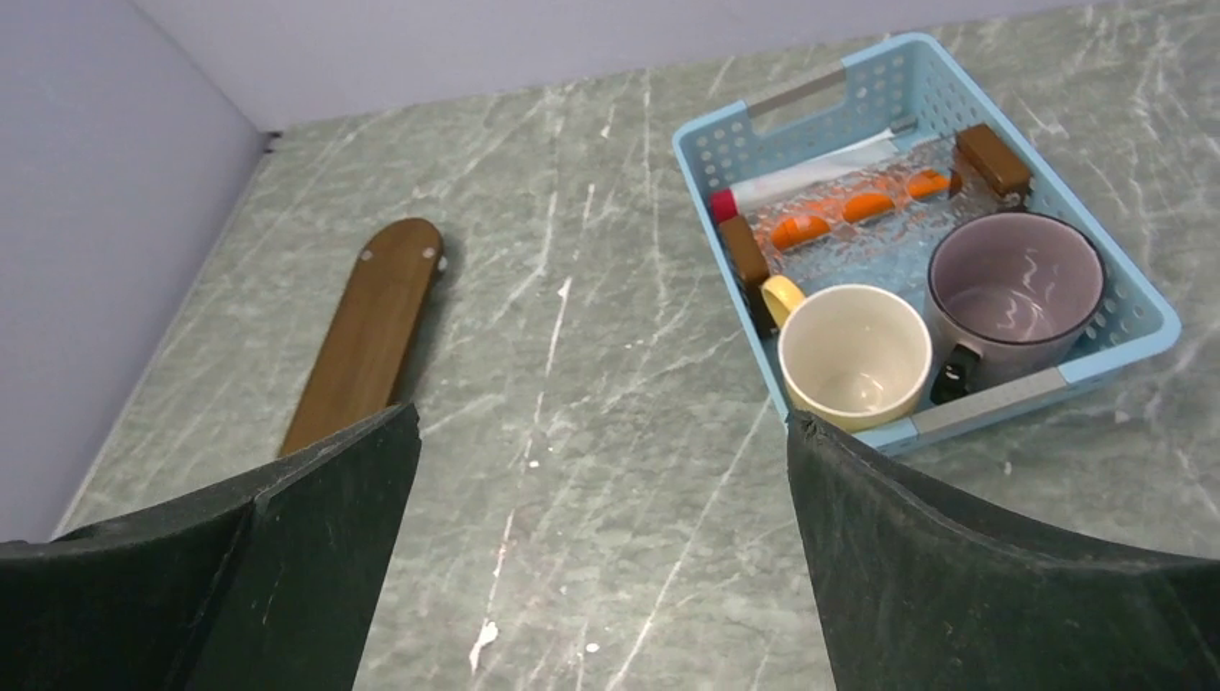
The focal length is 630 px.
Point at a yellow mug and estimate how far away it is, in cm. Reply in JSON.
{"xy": [853, 331], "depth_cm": 37.2}
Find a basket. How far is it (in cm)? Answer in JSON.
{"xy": [908, 85], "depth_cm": 50.3}
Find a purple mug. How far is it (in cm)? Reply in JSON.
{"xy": [1014, 267], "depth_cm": 39.4}
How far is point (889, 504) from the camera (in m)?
0.090
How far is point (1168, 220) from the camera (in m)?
0.430
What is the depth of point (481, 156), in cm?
70.1
